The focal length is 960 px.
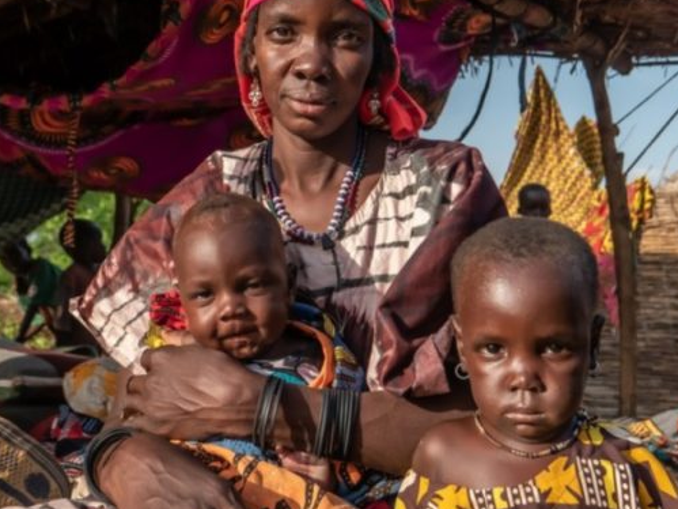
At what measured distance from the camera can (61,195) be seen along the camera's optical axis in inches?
231

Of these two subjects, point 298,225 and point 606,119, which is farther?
point 606,119

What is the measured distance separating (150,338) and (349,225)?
0.53m

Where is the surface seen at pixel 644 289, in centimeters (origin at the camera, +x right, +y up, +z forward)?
(294, -33, 924)

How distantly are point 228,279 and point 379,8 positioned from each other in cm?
79

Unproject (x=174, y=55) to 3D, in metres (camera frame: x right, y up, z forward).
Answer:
(-0.67, 0.81, 3.89)

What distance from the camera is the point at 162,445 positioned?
5.91 feet

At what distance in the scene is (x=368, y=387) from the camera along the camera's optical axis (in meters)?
2.09

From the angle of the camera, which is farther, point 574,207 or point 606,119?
point 574,207

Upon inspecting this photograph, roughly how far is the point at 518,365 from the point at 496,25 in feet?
11.3

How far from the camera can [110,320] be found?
7.60 feet

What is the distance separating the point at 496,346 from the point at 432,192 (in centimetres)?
67

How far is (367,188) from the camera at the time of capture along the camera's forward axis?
2.33m

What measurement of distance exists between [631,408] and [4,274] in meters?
12.4

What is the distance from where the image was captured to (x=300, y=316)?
6.90ft

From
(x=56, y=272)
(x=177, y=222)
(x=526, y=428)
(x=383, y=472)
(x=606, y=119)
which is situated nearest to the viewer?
(x=526, y=428)

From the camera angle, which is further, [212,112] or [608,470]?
[212,112]

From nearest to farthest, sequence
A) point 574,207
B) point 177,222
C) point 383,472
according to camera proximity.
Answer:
point 383,472 < point 177,222 < point 574,207

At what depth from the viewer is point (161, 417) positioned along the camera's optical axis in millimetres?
1937

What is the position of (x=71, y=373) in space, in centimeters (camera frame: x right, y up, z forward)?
(-99, -44, 356)

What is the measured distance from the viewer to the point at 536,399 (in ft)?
5.23

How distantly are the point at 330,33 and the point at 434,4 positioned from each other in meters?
2.09

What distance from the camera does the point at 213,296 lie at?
6.46 ft
